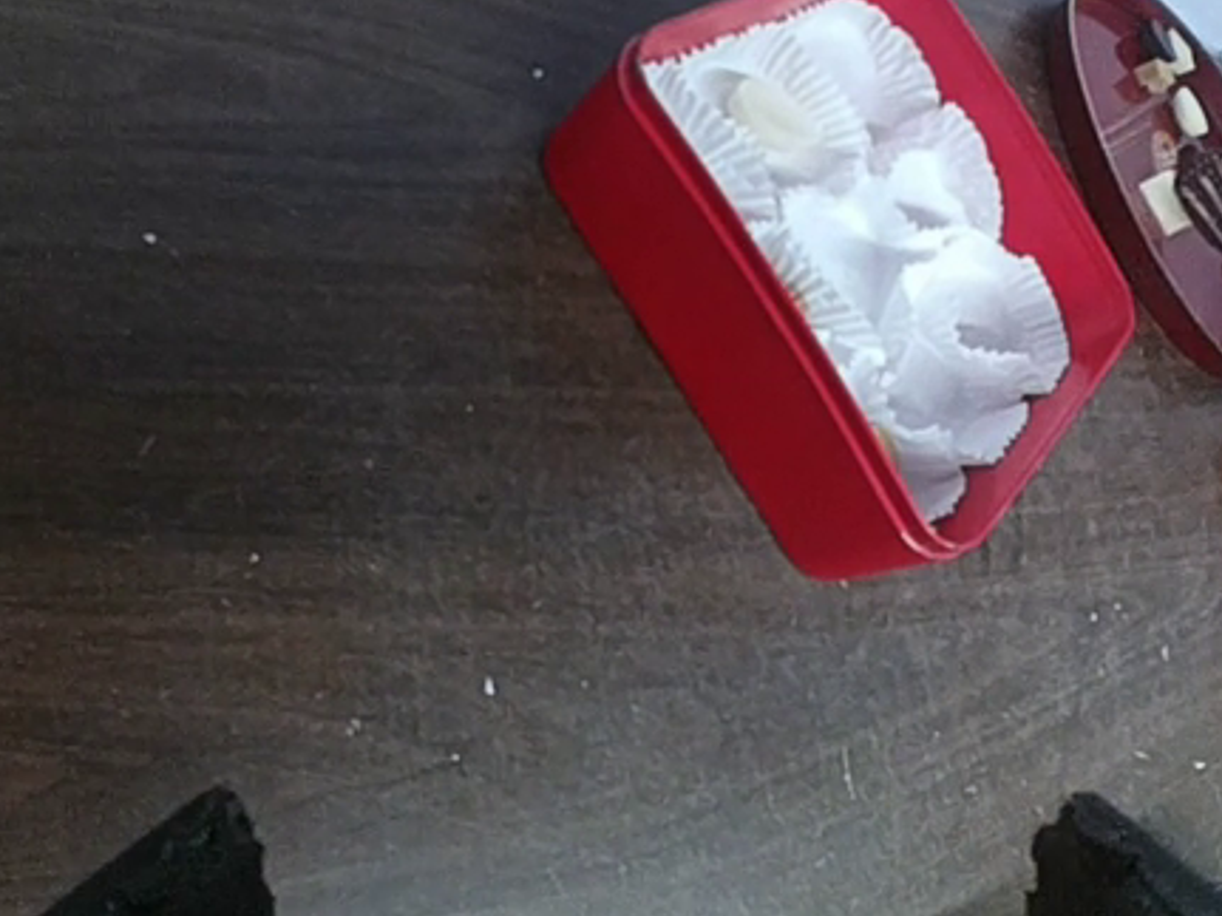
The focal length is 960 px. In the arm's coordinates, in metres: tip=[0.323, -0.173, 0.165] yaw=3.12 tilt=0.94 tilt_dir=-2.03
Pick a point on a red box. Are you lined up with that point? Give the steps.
Red box: pixel (647, 208)
Spot straight below the gripper: (341, 781)
Gap right in the image: about 0.065 m
Gap up in the image: about 0.162 m
Image right, in the arm's axes = (cos(yaw), sin(yaw)) = (cos(3.12), sin(3.12)) = (-1.000, 0.022)
Image up, in the arm's axes = (-sin(yaw), cos(yaw)) = (-0.022, -1.000)
Move = gap right * image right + gap up * image up = 0.065 * (-1.000, 0.022) + 0.162 * (-0.022, -1.000) = (-0.069, -0.161) m
Goal = tip + move = (0.323, -0.173) + (-0.069, -0.161) = (0.254, -0.334) m
Distance to move = sqrt((-0.069)^2 + (-0.161)^2) = 0.175 m
Lined up (within 0.02 m)? 0.175 >= 0.02, so no
